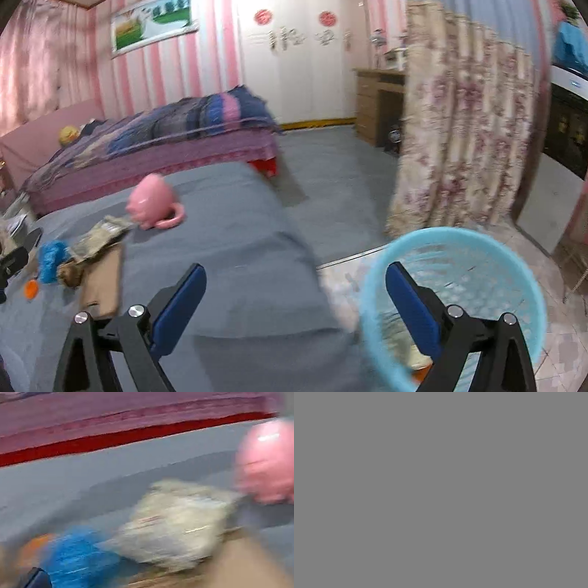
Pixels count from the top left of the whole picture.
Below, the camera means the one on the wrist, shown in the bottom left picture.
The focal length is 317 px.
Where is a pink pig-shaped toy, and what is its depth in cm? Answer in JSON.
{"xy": [275, 464], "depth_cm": 31.7}
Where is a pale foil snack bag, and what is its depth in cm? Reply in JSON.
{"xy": [178, 530], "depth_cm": 29.2}
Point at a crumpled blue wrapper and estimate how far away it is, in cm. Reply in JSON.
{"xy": [76, 566], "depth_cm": 24.1}
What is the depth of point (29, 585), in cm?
9.0
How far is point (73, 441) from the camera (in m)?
1.216
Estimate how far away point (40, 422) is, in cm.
115.9
